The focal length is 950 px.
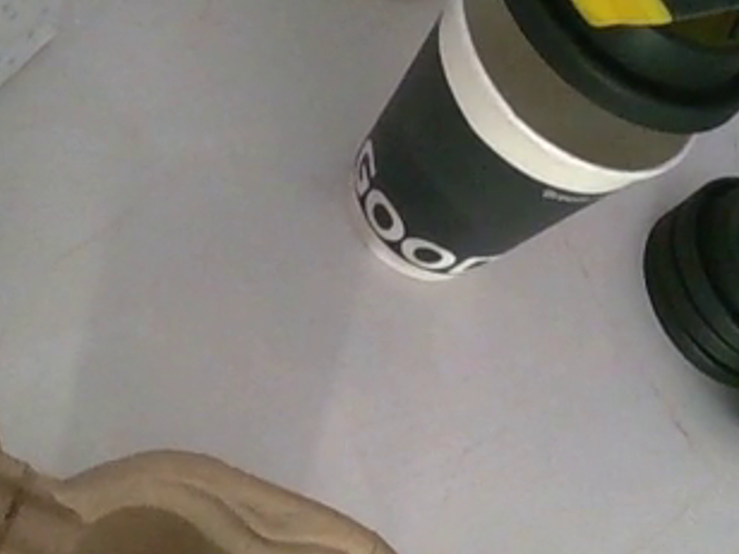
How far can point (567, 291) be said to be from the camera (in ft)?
1.270

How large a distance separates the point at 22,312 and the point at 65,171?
0.053 meters

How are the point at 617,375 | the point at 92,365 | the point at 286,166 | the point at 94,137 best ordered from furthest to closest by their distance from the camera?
the point at 617,375 > the point at 286,166 > the point at 94,137 > the point at 92,365

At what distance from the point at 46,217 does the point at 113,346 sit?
48 millimetres

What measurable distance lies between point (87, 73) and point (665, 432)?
0.261 metres

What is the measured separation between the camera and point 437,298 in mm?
358

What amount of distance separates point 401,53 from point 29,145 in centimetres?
16.1

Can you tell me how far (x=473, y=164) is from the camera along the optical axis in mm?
282

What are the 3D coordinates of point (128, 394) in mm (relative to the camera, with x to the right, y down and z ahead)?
(-75, 37, 293)

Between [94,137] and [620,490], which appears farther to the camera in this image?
[620,490]

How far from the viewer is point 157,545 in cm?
22.5

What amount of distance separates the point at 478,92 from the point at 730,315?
6.95 inches

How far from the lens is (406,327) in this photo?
1.137 ft

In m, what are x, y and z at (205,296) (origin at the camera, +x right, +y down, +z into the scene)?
(-0.055, 0.007, 0.317)

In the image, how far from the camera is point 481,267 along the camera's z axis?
373mm

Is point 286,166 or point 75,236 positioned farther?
point 286,166

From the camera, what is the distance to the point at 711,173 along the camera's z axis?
0.457 meters

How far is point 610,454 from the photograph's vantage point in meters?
0.363

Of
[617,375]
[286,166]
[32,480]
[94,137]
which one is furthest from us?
[617,375]

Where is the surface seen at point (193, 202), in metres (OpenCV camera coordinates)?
(-0.061, -0.026, 0.330)

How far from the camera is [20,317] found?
0.945 feet

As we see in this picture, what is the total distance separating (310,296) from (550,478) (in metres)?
0.112
